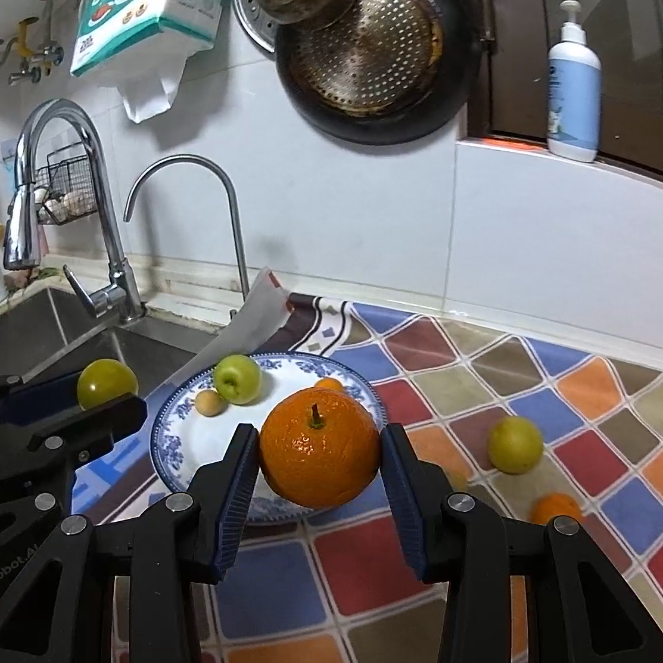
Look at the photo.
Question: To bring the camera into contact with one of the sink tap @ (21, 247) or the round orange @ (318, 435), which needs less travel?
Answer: the round orange

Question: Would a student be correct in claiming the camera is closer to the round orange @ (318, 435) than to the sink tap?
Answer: yes

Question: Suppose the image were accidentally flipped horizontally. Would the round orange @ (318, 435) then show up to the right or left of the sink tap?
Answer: left

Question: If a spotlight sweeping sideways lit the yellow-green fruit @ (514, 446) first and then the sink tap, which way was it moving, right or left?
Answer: left

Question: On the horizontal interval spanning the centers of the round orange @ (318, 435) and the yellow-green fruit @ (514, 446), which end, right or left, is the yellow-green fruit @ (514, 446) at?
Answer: right

